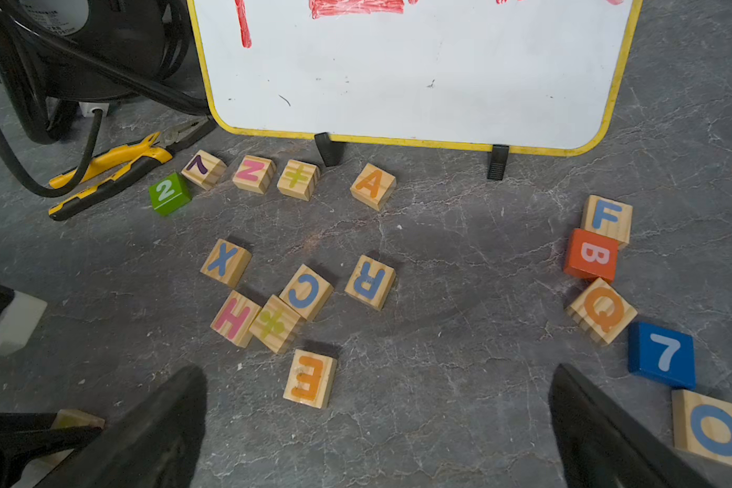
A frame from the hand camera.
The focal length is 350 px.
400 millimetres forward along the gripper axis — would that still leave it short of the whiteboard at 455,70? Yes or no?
No
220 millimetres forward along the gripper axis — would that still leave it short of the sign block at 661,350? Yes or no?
No
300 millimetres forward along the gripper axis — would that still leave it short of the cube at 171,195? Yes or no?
No
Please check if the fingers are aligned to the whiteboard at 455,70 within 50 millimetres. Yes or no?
No
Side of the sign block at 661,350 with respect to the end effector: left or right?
Right
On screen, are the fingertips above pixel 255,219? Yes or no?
No
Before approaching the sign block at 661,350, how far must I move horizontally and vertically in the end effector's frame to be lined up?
178 millimetres right / 95 millimetres down
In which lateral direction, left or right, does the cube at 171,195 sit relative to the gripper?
Left
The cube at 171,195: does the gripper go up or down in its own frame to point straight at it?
Down
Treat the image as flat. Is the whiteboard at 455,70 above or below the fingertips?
Above
